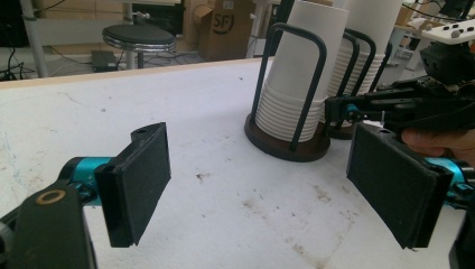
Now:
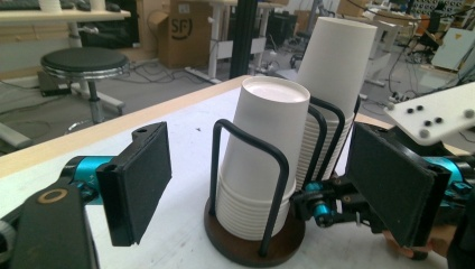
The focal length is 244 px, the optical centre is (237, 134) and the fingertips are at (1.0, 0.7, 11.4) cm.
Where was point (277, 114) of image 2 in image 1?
[322, 17]
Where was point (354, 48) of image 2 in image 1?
out of view
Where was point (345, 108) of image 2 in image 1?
[377, 41]
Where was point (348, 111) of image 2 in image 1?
[380, 47]
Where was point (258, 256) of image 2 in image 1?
[288, 149]
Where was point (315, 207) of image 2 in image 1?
[346, 107]
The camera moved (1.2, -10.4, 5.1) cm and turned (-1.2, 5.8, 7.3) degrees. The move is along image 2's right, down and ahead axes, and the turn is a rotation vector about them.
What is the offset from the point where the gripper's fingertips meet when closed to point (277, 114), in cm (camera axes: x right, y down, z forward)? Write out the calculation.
In image 1: (322, 17)
Lens distortion: small
Corrected for the turn = (322, 17) rotated by (1.2, -5.8, -7.3) degrees = (281, 6)
Shift in y = 6 - 114 = -108 px
Pixels from centre = 6 - 134 = -128 px
Depth = (focal length × move down - pixels from centre × move ahead) / shift = (244 × (-10.4) - (-128) × 5.1) / (-108) = (-2537.6 - (-652.8)) / (-108) = -1884.8 / (-108) = 17.5 cm
Right of the camera = (x - centre x) × depth / focal length = (277 - 237) × 17.5 / 244 = 2.9 cm
Down from the camera = (y - centre y) × depth / focal length = (114 - 134) × 17.5 / 244 = -1.4 cm
Offset = (right, down, depth) - fingertips = (2.9, -1.4, 17.5) - (1.0, 0.7, 11.4) = (1.9, -2.1, 6.1) cm
If I closed now, would that point be between the fingertips? no
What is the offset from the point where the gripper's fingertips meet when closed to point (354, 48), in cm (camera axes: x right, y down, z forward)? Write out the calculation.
In image 1: out of view, so can't triangulate
Depth by eye ≈ 21.5 cm
Right of the camera = (x - centre x) × depth / focal length = (354 - 237) × 21.5 / 244 = 10.3 cm
Down from the camera = (y - centre y) × depth / focal length = (48 - 134) × 21.5 / 244 = -7.6 cm
Offset = (right, down, depth) - fingertips = (10.3, -7.6, 21.5) - (1.0, 0.7, 11.4) = (9.3, -8.3, 10.1) cm
If I closed now, would that point be between the fingertips? no
